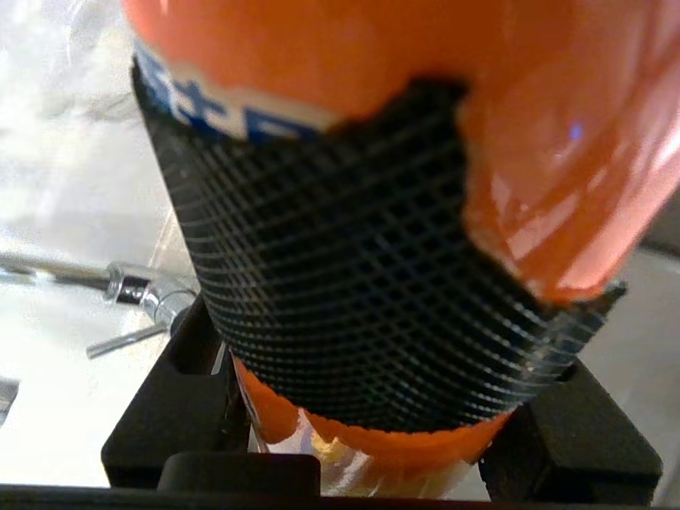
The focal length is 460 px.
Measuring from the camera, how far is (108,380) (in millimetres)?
514

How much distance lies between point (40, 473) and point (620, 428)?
1.964 feet

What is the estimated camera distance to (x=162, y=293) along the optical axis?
17.63 inches

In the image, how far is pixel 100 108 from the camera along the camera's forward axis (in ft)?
1.418

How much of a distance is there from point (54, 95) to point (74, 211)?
0.355 ft

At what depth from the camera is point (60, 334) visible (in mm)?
463

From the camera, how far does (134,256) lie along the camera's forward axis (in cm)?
48.4

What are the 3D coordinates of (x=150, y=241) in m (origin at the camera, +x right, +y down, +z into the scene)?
(-0.209, -0.014, 0.495)

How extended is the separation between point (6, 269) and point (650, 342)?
22.68 inches

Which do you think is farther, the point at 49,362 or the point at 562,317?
the point at 49,362

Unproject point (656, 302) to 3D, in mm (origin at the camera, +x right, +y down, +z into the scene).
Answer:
(304, 46, 456)

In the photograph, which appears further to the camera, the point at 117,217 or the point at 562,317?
the point at 117,217

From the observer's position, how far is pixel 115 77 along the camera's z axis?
43.3 centimetres

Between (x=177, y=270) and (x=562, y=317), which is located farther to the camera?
(x=177, y=270)

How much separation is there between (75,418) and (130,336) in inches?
4.50

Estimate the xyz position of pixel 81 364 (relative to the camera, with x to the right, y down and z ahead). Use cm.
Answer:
(-28.6, 12.1, 48.7)

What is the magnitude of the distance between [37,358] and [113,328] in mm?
80

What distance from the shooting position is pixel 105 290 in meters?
0.419

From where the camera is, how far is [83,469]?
0.522 metres

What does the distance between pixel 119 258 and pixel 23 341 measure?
0.404ft

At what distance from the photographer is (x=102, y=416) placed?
1.702 ft
